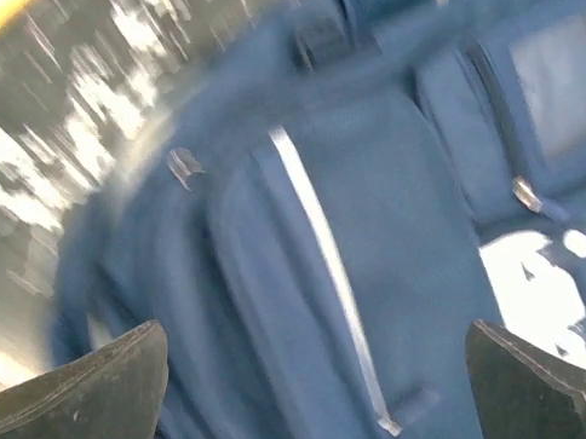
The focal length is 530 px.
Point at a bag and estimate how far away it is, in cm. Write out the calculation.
Pixel: (413, 182)
Endpoints: (259, 22), (479, 430)
Span in the image = sqrt((479 - 259)^2 + (430 - 22)^2) = 464 px
True span ≈ 28.1 cm
Depth = focal length * true span / span in the image = 530 * 28.1 / 464 = 32.1 cm
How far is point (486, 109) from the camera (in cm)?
32.5
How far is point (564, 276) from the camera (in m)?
0.361
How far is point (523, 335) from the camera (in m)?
0.352
